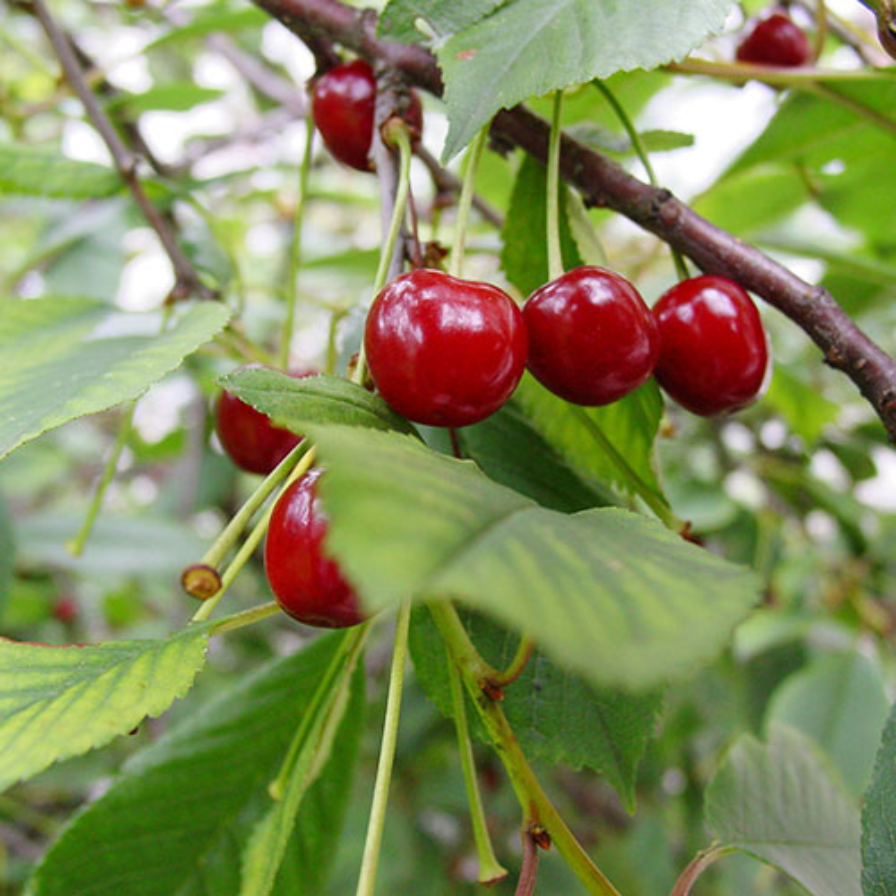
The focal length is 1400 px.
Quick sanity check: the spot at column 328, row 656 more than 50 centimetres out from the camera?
nope
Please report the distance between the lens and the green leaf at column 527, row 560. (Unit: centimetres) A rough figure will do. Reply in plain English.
The green leaf at column 527, row 560 has a depth from the camera of 14 centimetres.
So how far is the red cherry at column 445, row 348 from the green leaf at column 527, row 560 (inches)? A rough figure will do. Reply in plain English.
The distance from the red cherry at column 445, row 348 to the green leaf at column 527, row 560 is 2 inches.
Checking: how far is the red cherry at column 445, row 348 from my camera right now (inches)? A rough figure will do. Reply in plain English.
The z-distance from the camera to the red cherry at column 445, row 348 is 7 inches.
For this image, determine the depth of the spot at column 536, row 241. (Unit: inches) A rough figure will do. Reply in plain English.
In camera coordinates, the spot at column 536, row 241 has a depth of 9 inches.
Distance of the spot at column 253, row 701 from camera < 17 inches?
yep
